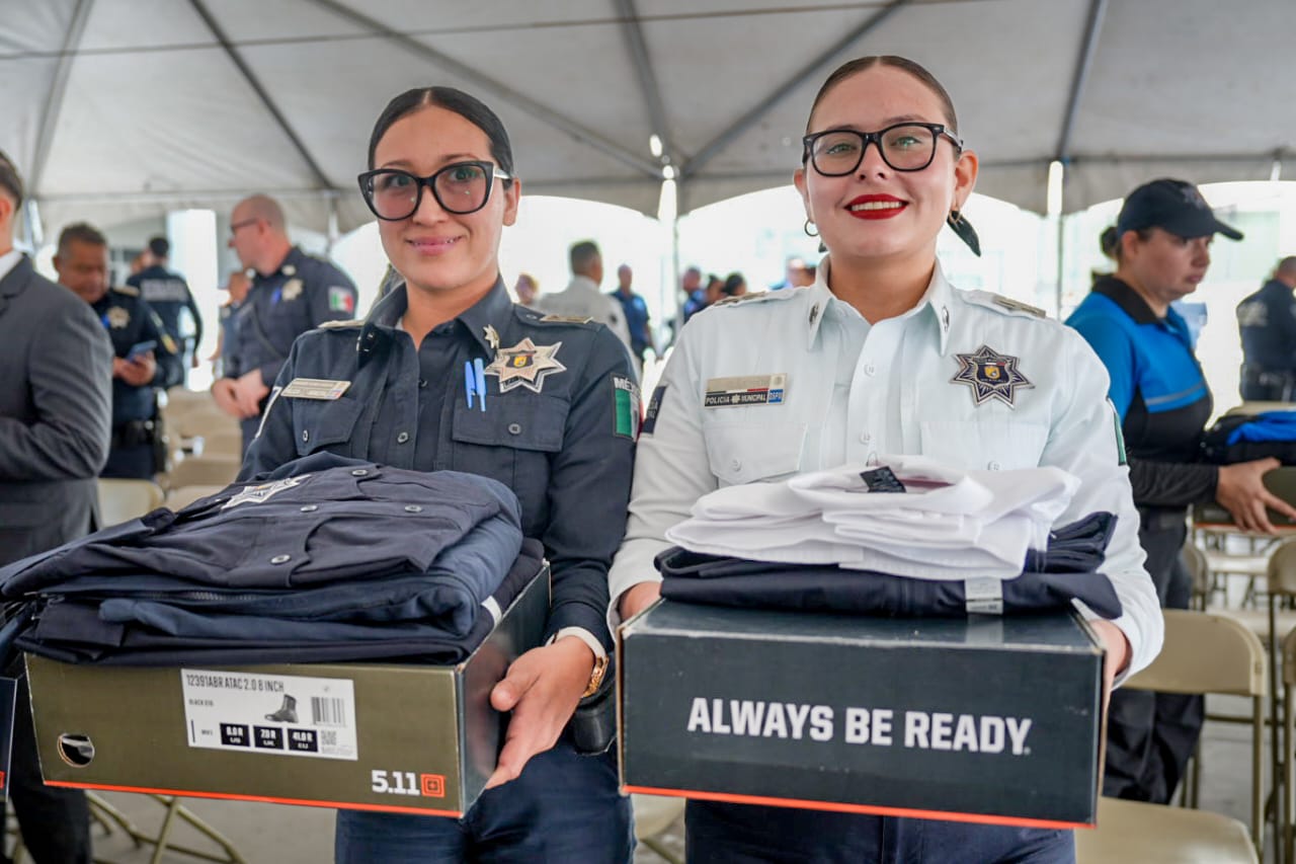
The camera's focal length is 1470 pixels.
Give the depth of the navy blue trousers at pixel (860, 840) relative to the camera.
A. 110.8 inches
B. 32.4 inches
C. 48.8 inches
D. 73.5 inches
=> C. 48.8 inches
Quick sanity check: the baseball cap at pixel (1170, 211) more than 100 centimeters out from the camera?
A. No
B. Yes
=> B. Yes
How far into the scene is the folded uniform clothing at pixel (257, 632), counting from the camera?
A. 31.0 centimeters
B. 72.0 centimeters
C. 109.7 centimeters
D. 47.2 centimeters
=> C. 109.7 centimeters
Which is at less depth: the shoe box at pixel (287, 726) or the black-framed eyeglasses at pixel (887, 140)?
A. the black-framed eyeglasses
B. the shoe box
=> B. the shoe box
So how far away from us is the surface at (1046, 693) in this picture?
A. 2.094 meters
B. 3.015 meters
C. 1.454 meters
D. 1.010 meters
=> D. 1.010 meters
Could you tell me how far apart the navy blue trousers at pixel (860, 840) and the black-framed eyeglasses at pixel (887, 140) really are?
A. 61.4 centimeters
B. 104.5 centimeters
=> A. 61.4 centimeters
